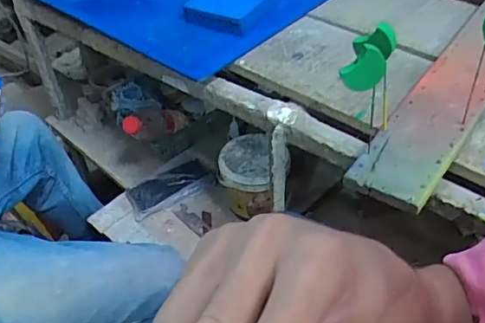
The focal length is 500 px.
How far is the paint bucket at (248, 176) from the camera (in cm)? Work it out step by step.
Edge pixels: (241, 135), (247, 219)
Actual size ~ 16.0 cm
Size in the image = sqrt((247 - 241)**2 + (219 - 135)**2) = 84 px
Depth = focal length * actual size / size in the image = 500 * 16.0 / 84 = 95.2 cm
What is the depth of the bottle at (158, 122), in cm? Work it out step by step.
Edge pixels: (124, 131), (185, 115)
Actual size ~ 12.8 cm
Size in the image = sqrt((185 - 124)**2 + (131 - 115)**2) = 63 px
Depth = focal length * actual size / size in the image = 500 * 12.8 / 63 = 101.6 cm
